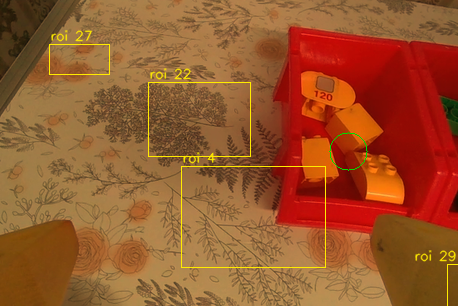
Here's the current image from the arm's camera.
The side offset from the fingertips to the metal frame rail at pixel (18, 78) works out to 10.0 inches to the left.
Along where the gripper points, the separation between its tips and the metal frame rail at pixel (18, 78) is 11.3 inches.
